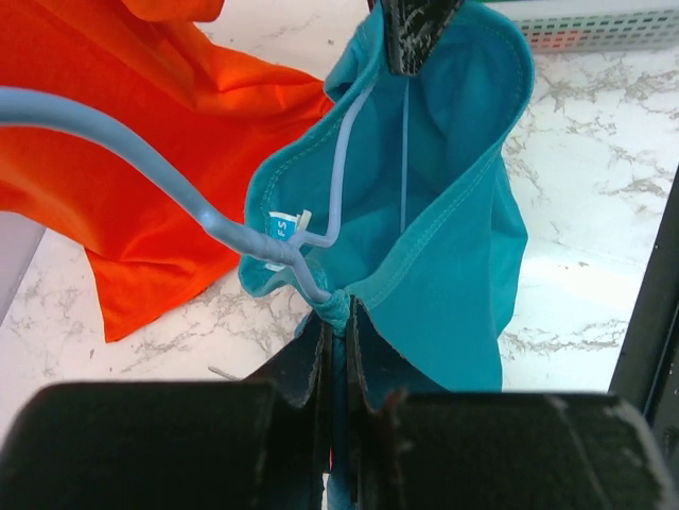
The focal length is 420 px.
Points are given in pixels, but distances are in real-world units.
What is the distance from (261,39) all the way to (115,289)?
37.1 centimetres

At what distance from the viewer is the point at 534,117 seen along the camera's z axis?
41.1 cm

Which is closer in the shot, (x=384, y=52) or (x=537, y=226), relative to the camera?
(x=384, y=52)

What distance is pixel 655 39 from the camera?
371mm

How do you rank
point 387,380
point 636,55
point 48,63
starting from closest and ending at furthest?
point 387,380 < point 48,63 < point 636,55

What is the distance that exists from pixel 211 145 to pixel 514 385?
40.5cm

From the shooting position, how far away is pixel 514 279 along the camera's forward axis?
14.38 inches

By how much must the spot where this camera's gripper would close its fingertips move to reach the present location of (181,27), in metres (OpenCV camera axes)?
(-0.121, -0.190, 0.158)

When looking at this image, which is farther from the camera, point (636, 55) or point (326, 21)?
point (326, 21)

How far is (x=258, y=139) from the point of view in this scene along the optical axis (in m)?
0.498

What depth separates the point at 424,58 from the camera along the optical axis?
0.150 m

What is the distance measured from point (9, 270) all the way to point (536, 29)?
0.699m

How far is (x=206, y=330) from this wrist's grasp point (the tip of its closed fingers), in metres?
0.364

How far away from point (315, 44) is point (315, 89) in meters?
0.103

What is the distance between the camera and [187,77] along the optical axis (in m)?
0.320

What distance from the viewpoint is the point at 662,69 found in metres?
0.386

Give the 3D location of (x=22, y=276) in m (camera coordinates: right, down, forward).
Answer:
(-0.455, 0.028, 0.579)

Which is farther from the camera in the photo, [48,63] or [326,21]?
[326,21]

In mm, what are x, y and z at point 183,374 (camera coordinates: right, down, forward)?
(-184, 133, 468)

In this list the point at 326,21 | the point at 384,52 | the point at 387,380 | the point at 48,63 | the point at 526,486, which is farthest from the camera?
the point at 326,21

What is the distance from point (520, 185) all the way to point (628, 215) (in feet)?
0.314

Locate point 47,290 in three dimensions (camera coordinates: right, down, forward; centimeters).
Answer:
(-40.6, 4.6, 55.9)

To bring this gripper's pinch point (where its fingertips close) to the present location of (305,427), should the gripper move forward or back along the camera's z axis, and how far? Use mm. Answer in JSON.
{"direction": "back", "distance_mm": 104}

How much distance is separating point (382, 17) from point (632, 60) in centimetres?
38.4

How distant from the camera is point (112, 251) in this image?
1.643 ft

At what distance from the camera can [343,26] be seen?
506 millimetres

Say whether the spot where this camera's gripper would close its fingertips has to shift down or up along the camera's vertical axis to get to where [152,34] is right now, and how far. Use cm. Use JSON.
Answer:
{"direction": "up", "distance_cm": 16.5}
